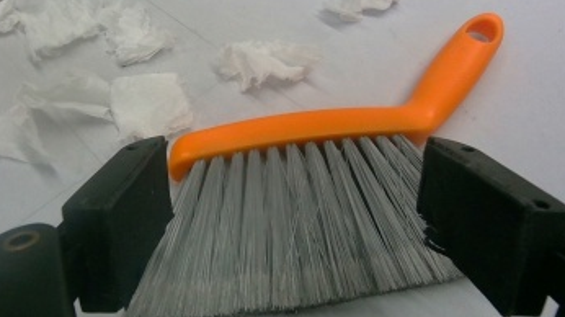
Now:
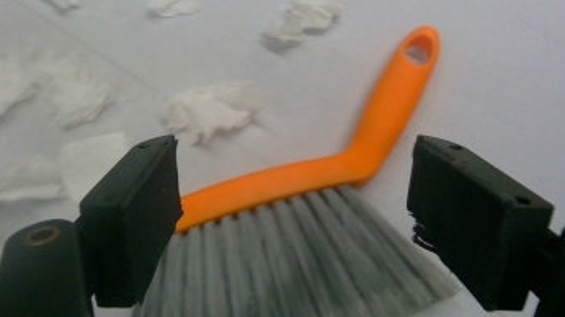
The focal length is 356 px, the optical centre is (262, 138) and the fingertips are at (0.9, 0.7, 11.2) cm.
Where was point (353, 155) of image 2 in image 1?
[411, 111]
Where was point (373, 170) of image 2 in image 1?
[431, 126]
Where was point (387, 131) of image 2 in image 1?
[448, 94]
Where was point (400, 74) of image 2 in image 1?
[463, 47]
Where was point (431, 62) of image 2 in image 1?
[496, 42]
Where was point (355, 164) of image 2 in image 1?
[413, 118]
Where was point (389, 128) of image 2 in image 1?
[450, 91]
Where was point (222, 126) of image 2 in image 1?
[276, 74]
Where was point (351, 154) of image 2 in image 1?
[409, 109]
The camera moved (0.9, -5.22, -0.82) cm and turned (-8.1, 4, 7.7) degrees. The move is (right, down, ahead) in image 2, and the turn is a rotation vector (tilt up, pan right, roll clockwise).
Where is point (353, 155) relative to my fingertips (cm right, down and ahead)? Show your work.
In image 1: (411, 111)
Lens distortion: small
Without the rotation = (411, 111) rotated by (8.1, -4, -7.7) degrees = (378, 43)
Parallax in y = 43 - 155 = -112 px
Pixels from centre = 43 - 138 = -95 px
Depth = (focal length · move down - pixels from centre · move ahead) / parallax = (356 · (-5.22) - (-95) · (-0.82)) / (-112) = (-1858.32 - 77.9) / (-112) = -1936.22 / (-112) = 17.3 cm
Right of the camera = (x - centre x) · depth / focal length = (353 - 262) · 17.3 / 356 = 4.4 cm
Down from the camera = (y - centre y) · depth / focal length = (155 - 138) · 17.3 / 356 = 0.8 cm
From the fingertips = (right, down, depth) - fingertips = (4.4, 0.8, 17.3) - (0.9, 0.7, 11.2) = (3.5, 0.1, 6.1) cm
Between the fingers? no
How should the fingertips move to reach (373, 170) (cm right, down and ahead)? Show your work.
In image 1: (431, 126)
Lens distortion: small
Without the rotation = (431, 126) rotated by (8.1, -4, -7.7) degrees = (398, 55)
Parallax in y = 55 - 170 = -115 px
Pixels from centre = 55 - 138 = -83 px
Depth = (focal length · move down - pixels from centre · move ahead) / parallax = (356 · (-5.22) - (-83) · (-0.82)) / (-115) = (-1858.32 - 68.06) / (-115) = -1926.38 / (-115) = 16.8 cm
Right of the camera = (x - centre x) · depth / focal length = (373 - 262) · 16.8 / 356 = 5.2 cm
Down from the camera = (y - centre y) · depth / focal length = (170 - 138) · 16.8 / 356 = 1.5 cm
From the fingertips = (right, down, depth) - fingertips = (5.2, 1.5, 16.8) - (0.9, 0.7, 11.2) = (4.3, 0.8, 5.6) cm
Between the fingers? no
